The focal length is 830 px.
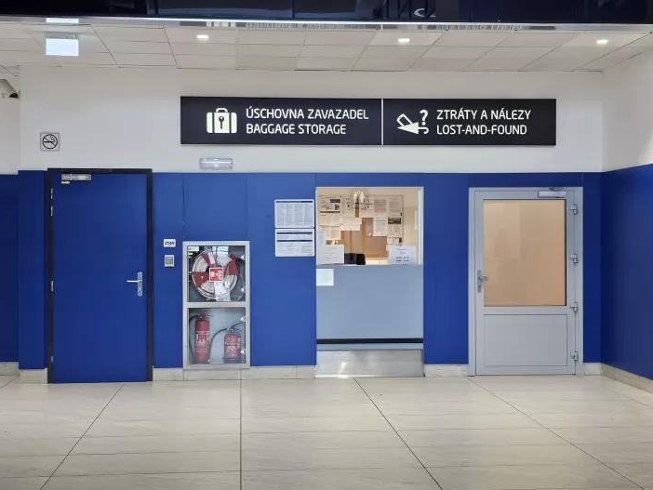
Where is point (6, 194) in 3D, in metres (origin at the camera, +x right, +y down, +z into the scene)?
(-3.25, -0.51, 8.43)

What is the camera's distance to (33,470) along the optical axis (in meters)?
5.00

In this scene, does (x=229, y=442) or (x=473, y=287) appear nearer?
(x=229, y=442)

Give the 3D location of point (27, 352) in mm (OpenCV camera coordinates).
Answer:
(-2831, 1021, 7877)

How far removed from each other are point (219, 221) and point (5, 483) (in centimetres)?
380

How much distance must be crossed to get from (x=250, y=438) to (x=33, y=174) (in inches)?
145

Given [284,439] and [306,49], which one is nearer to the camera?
[284,439]

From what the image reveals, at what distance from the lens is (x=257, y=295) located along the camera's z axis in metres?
8.14

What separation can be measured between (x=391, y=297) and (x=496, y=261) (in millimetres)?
1112

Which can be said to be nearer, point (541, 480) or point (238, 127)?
point (541, 480)

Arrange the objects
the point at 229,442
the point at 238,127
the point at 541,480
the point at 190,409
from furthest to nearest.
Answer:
the point at 238,127, the point at 190,409, the point at 229,442, the point at 541,480

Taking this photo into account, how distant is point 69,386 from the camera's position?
307 inches

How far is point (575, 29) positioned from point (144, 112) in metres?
4.01

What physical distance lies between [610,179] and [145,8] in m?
4.71

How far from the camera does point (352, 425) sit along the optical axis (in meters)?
6.19

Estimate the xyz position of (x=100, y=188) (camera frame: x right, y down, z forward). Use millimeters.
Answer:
(-2162, -544, 7959)

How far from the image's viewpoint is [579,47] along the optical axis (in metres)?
7.20

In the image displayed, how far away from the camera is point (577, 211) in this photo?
840 centimetres

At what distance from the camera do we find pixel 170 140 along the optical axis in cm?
804

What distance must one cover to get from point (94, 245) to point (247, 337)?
1711 mm

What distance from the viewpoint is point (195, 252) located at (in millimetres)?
8093

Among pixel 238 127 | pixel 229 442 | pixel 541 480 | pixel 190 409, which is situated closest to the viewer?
pixel 541 480

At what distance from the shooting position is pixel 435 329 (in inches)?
327
